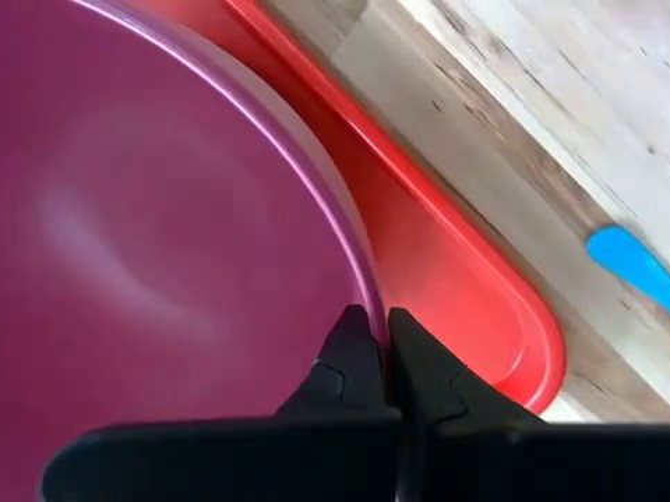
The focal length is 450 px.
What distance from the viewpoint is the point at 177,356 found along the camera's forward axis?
15.3cm

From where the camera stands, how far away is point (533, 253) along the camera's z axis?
0.753 feet

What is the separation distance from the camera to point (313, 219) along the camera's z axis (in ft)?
0.375

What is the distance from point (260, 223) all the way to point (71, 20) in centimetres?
6.4

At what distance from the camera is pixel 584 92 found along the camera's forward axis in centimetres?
19.1

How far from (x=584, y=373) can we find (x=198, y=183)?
22.7 cm

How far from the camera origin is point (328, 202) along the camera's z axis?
0.251ft

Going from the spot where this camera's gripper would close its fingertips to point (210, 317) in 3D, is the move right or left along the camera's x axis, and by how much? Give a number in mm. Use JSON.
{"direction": "left", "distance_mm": 54}

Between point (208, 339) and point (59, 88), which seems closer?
point (59, 88)

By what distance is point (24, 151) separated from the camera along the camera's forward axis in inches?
5.17

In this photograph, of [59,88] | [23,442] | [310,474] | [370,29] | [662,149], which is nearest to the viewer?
[310,474]

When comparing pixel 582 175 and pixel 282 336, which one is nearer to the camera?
pixel 282 336

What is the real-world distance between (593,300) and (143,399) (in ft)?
0.693

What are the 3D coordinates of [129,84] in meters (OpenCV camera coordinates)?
(-0.053, -0.043, 0.119)

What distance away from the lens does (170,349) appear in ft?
0.505

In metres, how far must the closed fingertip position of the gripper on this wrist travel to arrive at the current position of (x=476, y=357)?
0.179

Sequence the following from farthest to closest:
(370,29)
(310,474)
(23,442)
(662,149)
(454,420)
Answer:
(370,29) → (662,149) → (23,442) → (454,420) → (310,474)

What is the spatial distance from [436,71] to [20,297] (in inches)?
7.55

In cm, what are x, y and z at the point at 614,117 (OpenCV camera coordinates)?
(12.0, -5.7, 19.0)

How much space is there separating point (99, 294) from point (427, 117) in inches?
6.48

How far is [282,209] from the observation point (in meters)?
0.122

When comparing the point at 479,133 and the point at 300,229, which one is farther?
the point at 479,133

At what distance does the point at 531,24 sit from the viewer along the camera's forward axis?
189 mm

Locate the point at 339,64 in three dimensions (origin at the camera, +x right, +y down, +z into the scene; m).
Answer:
(0.003, -0.095, 0.231)

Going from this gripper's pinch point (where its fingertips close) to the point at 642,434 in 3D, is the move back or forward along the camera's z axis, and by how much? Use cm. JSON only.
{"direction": "back", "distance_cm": 7.5}

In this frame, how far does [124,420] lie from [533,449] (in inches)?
5.80

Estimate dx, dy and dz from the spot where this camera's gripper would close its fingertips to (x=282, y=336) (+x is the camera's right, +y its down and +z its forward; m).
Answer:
(-0.029, 0.005, 0.027)
